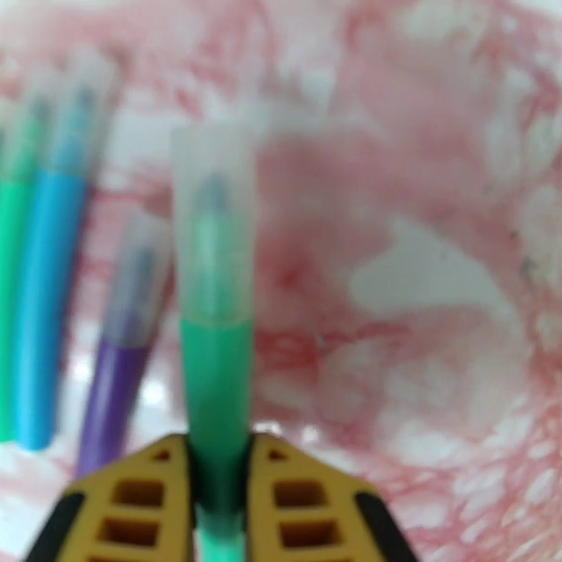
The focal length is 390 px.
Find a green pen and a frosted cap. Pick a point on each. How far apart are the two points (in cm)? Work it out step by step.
Green pen: at (213, 154), depth ≈ 6.6 cm
Frosted cap: at (146, 250), depth ≈ 11.0 cm
Gap in the image plane ≈ 2.5 cm
Depth gap = 11.0 - 6.6 = 4.4 cm
Straight-line distance = sqrt(gap in the image plane^2 + depth gap^2) = sqrt(2.5^2 + 4.4^2) = 5.1 cm
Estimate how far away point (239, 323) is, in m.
0.07
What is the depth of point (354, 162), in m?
0.10
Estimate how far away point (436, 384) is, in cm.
11.0
